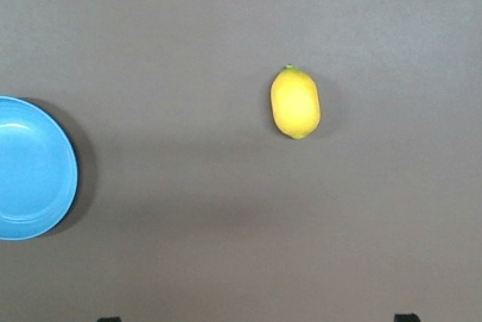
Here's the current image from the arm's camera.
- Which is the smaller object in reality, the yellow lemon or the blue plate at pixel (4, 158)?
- the yellow lemon
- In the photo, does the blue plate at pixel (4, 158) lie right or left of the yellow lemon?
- left
